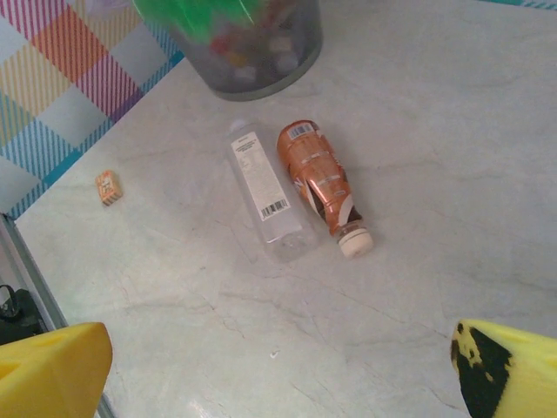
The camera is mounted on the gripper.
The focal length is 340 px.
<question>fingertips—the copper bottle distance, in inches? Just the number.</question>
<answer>11.0</answer>
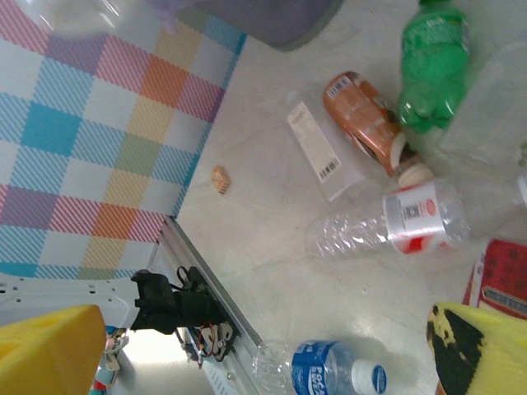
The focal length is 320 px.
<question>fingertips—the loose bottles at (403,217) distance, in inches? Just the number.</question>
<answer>9.2</answer>
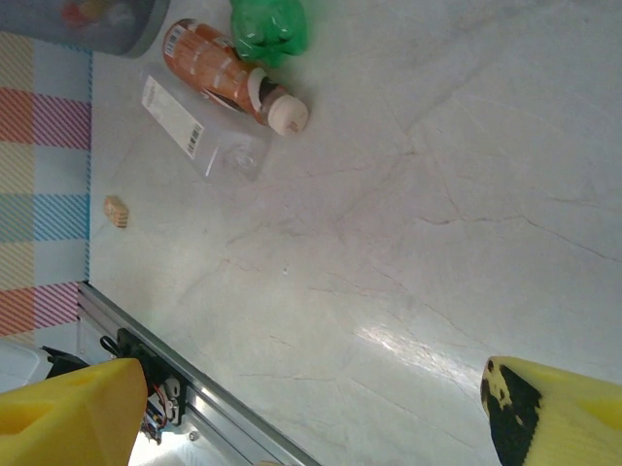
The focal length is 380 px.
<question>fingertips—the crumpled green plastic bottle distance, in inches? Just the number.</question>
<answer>11.0</answer>
